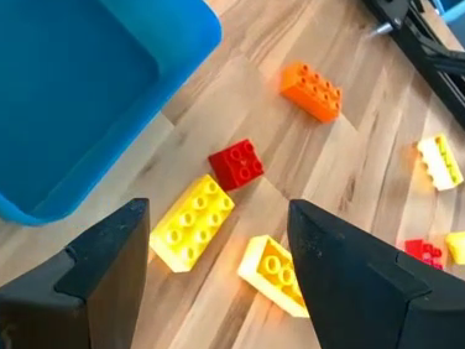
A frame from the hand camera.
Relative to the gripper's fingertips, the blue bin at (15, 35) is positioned 13 centimeters left, 4 centimeters up and 18 centimeters forward.
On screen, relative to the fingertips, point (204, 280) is lower.
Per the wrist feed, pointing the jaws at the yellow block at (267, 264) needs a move down.
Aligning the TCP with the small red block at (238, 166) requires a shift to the right.
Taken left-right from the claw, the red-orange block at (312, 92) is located 11 centimeters right.
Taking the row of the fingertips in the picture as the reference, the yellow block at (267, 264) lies below it.
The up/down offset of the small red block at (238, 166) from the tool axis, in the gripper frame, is 6 centimeters down.
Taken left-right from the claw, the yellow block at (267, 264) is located 5 centimeters right.
